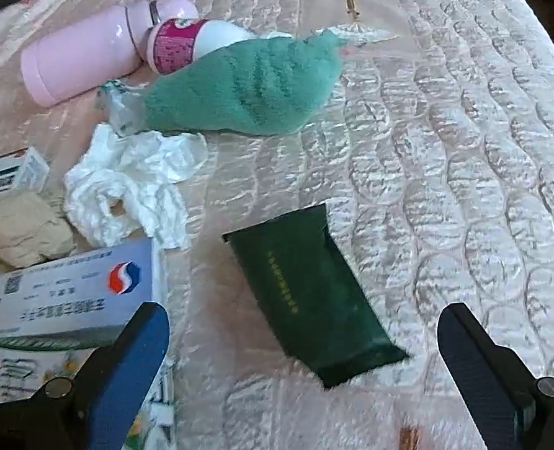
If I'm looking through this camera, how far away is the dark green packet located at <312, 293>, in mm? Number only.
151

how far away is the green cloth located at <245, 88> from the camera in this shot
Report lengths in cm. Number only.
20.8

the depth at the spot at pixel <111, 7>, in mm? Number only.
282

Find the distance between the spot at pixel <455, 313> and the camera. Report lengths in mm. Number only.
98

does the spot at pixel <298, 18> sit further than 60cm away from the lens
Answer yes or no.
no

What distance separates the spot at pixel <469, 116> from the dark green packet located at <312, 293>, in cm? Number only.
16.7

